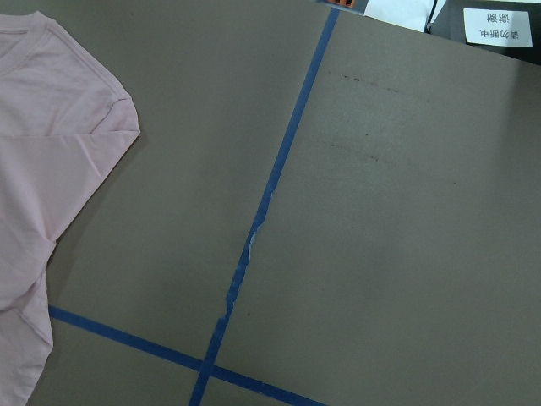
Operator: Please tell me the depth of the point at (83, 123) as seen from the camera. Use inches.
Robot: 16.2
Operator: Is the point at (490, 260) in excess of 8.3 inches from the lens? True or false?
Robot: True.
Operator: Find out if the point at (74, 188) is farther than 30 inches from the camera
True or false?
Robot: False.
